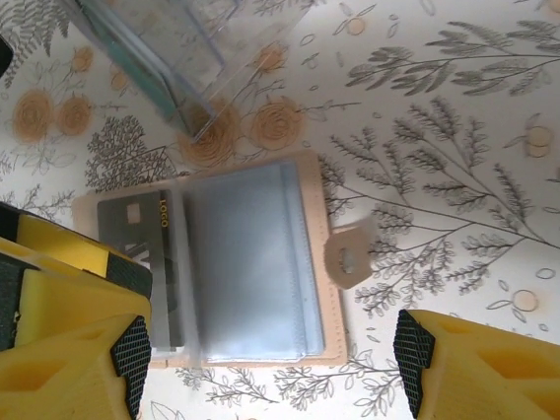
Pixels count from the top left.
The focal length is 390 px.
<question>Direction in the image for moving the card holder @ (x=245, y=273) to the teal card @ (x=161, y=85)? Answer up or down.</question>
<answer>up</answer>
<question>Locate the card holder @ (x=245, y=273) first; is the dark grey credit card @ (x=131, y=244) on its left or right side in the image?</question>
<answer>left</answer>
<question>Do the jaws appear to the left of the teal card @ (x=161, y=85)? Answer yes or no.</question>
<answer>No</answer>
<question>To get the teal card @ (x=161, y=85) to the dark grey credit card @ (x=131, y=244), which way does it have to go in the frame: down or up?</question>
<answer>down</answer>
